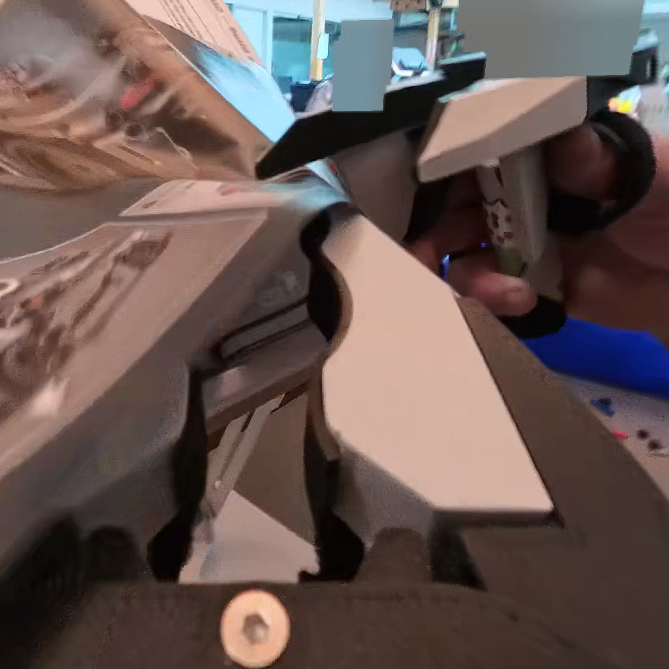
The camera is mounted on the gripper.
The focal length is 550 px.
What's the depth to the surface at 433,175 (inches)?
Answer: Somewhere near 5.2 in.
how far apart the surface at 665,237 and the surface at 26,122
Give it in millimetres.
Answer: I get 256 mm.
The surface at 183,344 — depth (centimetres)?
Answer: 8.3 cm from the camera.
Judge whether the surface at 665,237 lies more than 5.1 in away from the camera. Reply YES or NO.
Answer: YES.
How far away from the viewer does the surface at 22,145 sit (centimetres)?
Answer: Close to 18.6 cm.
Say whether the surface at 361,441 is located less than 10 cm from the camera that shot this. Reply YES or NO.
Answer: YES.
